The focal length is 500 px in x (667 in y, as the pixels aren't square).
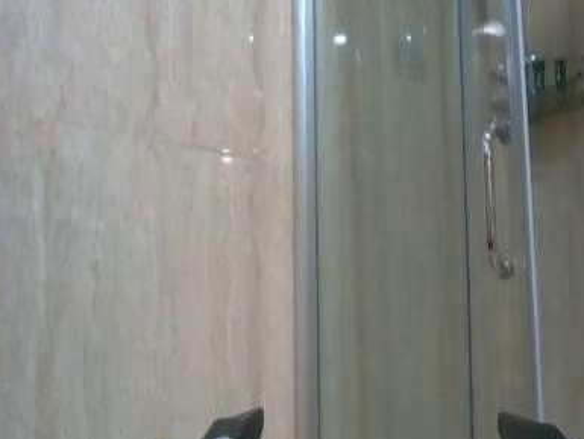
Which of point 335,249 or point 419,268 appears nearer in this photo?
point 419,268

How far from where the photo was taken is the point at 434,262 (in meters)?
0.706

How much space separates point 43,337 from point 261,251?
36.1cm

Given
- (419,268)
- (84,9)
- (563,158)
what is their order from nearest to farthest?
(419,268) < (84,9) < (563,158)

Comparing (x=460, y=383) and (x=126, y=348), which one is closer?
(x=460, y=383)

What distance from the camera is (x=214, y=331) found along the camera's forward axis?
0.869 m

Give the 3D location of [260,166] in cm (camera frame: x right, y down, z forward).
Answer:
(-5.7, -7.5, 94.8)

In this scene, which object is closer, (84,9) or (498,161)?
(498,161)

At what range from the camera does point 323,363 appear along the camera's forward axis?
3.030 ft

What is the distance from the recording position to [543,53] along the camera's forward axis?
1.430 m

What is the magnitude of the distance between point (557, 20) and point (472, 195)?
101.9cm

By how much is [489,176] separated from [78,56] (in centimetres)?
62.8

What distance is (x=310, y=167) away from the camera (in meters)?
0.972

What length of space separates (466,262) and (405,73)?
26.5cm

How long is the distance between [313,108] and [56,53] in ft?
1.426

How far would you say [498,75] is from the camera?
66.1cm

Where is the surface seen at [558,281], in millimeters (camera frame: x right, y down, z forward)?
(770, 132, 1328)

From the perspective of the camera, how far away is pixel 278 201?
3.146 feet

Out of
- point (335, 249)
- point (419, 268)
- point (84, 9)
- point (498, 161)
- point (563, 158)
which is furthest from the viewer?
point (563, 158)

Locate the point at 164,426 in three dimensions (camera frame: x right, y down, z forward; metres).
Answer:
(-0.203, 0.250, 0.810)

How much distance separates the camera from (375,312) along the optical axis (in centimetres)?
81.1

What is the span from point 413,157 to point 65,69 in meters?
0.537

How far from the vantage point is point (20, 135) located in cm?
76.1
